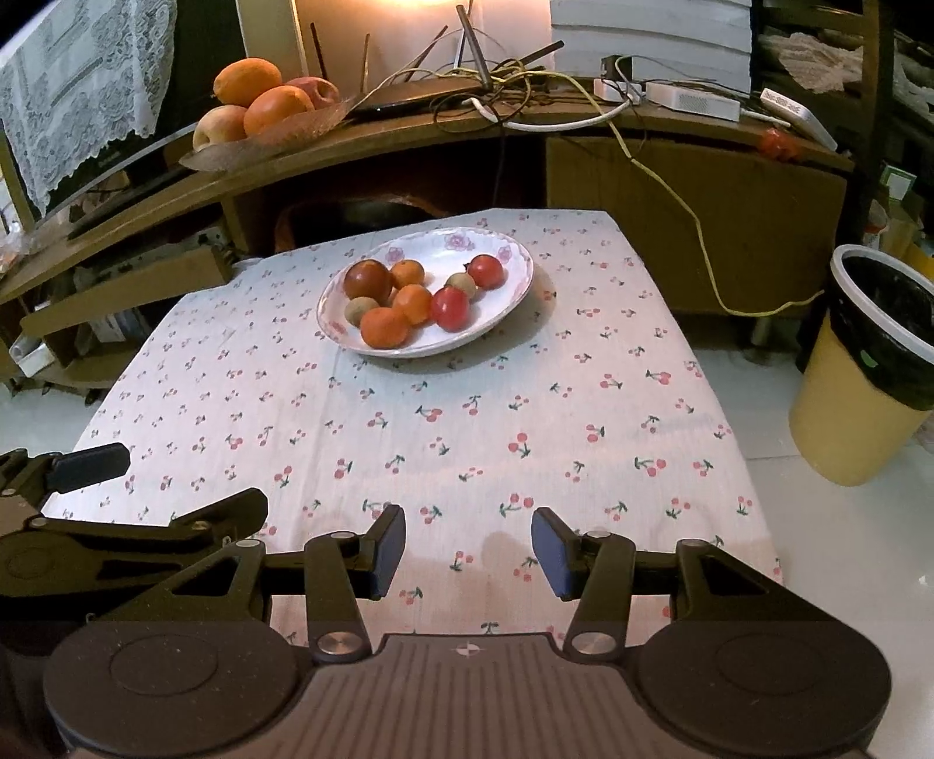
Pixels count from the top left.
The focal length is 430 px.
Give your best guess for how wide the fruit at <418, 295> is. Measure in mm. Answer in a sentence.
The span of the fruit at <418, 295> from edge to edge is 32 millimeters.
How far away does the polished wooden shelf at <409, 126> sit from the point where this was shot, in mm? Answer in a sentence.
From the viewpoint of this photo, the polished wooden shelf at <409, 126> is 387 millimeters away.
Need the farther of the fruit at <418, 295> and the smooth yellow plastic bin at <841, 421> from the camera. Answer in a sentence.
Out of the fruit at <418, 295> and the smooth yellow plastic bin at <841, 421>, the one further from the camera is the smooth yellow plastic bin.
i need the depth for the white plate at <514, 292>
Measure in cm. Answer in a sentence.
The distance from the camera to the white plate at <514, 292> is 32.3 centimeters.
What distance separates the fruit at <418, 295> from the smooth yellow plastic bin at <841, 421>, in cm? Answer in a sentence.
Taking depth into account, the fruit at <418, 295> and the smooth yellow plastic bin at <841, 421> are 54.3 centimeters apart.
